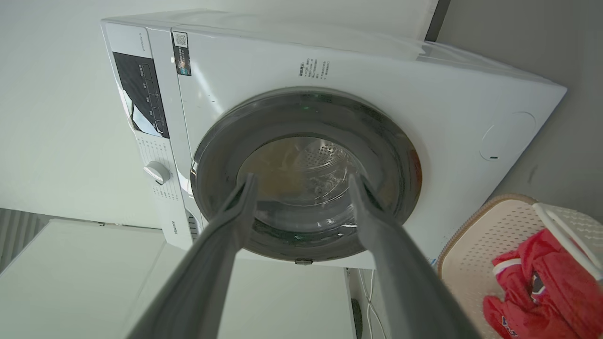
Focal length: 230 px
Query: Is the spot at pixel (x=231, y=164) less than 30 inches away from where the picture was taken?
Result: Yes
Query: Locate a door with one point.
Result: (x=306, y=174)
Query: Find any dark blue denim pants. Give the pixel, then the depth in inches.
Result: I don't see the dark blue denim pants anywhere in the frame.
